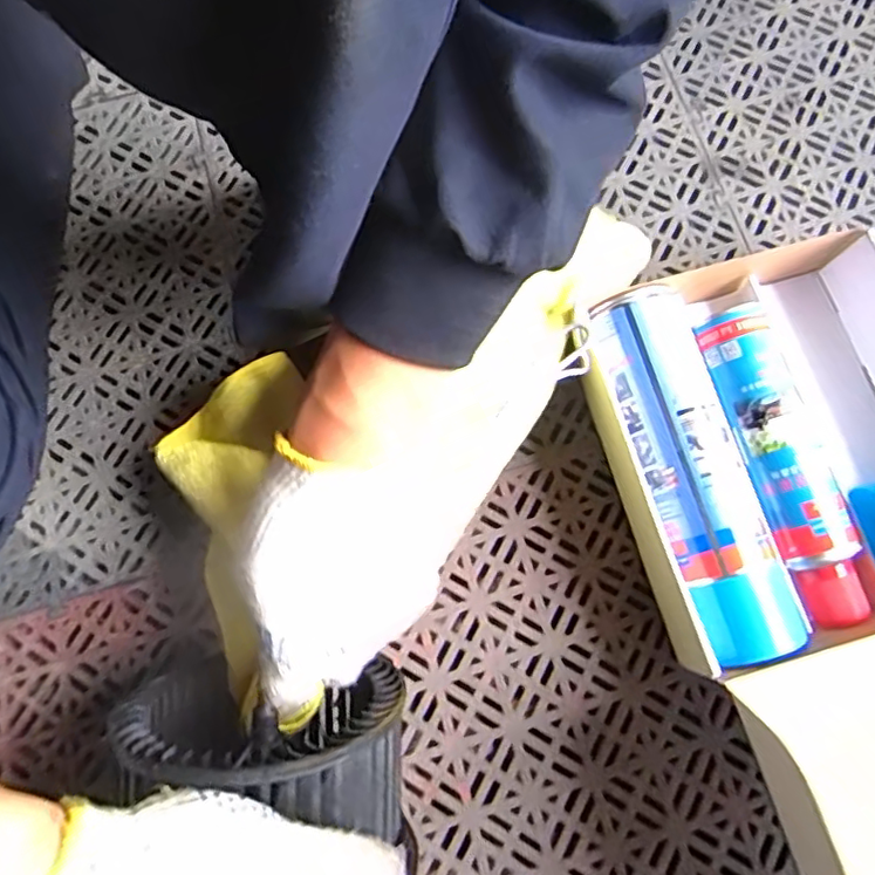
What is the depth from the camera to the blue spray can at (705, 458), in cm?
45.2
